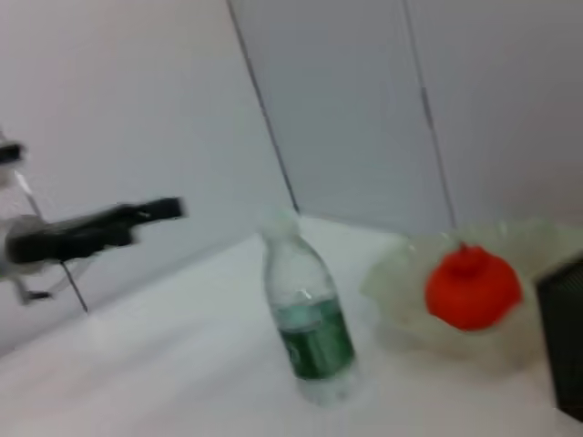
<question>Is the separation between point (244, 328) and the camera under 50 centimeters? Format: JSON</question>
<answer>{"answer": false}</answer>
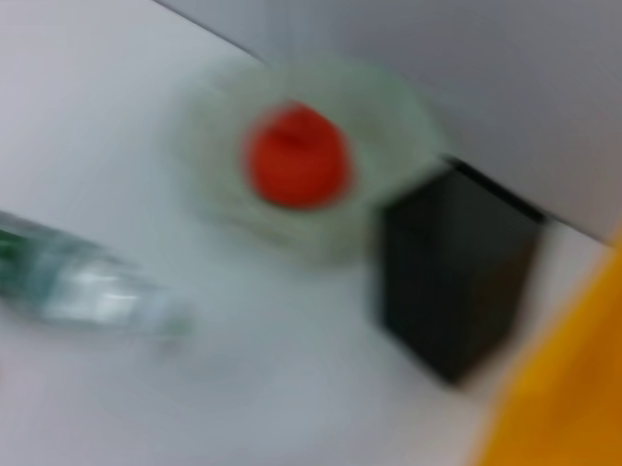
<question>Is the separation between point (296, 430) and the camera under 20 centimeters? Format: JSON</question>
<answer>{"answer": false}</answer>
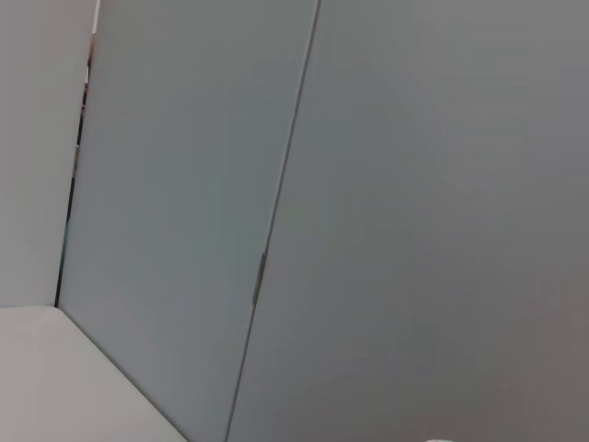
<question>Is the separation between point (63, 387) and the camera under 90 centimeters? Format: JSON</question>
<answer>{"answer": true}</answer>
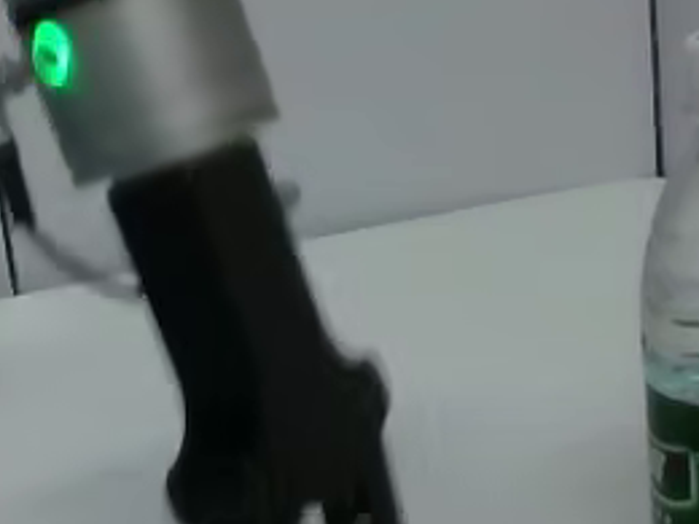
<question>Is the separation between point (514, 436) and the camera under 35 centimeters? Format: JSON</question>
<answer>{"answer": false}</answer>
